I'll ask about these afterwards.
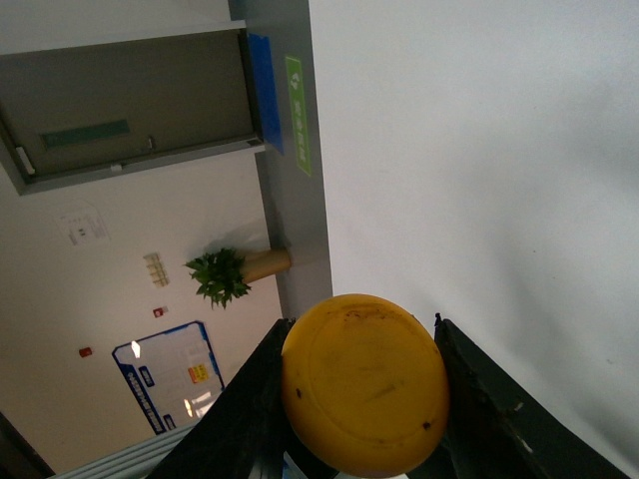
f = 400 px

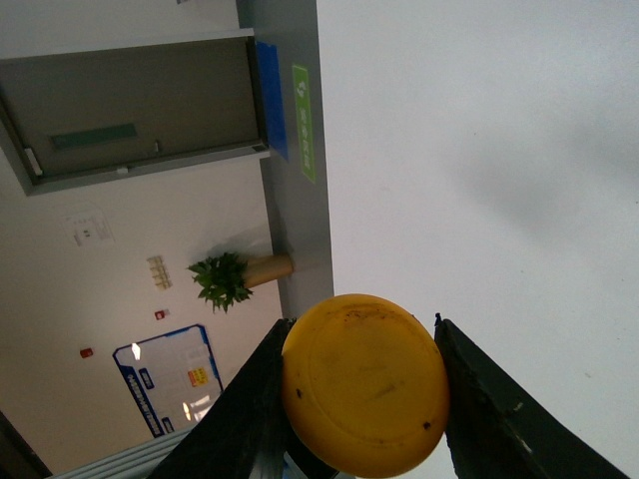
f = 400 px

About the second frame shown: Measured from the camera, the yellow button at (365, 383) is 3 inches away.
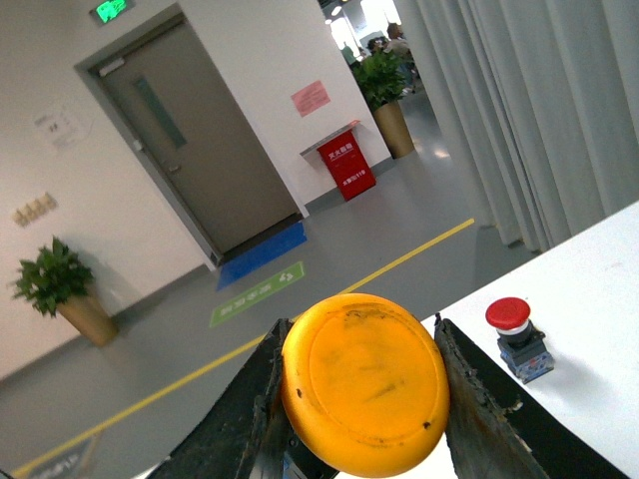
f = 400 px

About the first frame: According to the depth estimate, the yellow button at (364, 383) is 3 inches from the camera.
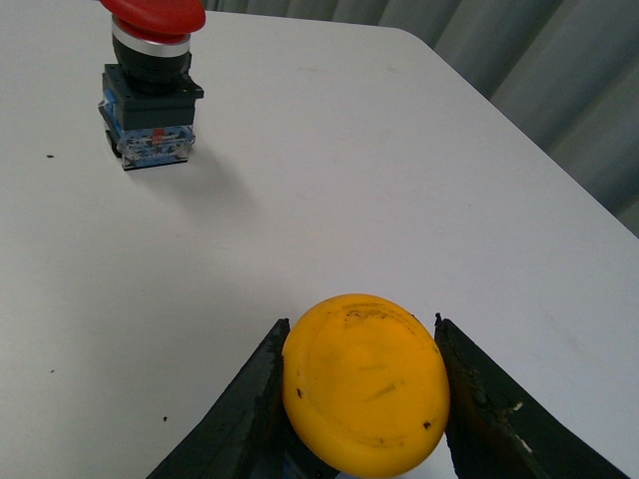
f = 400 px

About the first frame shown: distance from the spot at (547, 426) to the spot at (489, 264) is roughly 7 inches
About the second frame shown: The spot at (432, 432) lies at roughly 3 inches from the camera.
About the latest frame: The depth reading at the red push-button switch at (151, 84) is 7 inches.
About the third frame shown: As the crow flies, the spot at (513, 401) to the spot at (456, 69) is 61 inches.
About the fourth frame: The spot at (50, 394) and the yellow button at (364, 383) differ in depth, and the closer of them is the yellow button at (364, 383).
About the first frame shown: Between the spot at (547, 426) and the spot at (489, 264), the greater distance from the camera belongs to the spot at (489, 264).
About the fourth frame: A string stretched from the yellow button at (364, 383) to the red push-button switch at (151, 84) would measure 6 inches.
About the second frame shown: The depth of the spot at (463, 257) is 10 inches.
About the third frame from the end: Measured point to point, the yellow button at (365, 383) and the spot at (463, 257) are 8 inches apart.
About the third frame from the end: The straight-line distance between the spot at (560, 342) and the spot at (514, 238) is 2 inches.
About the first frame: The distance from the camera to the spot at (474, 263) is 10 inches.
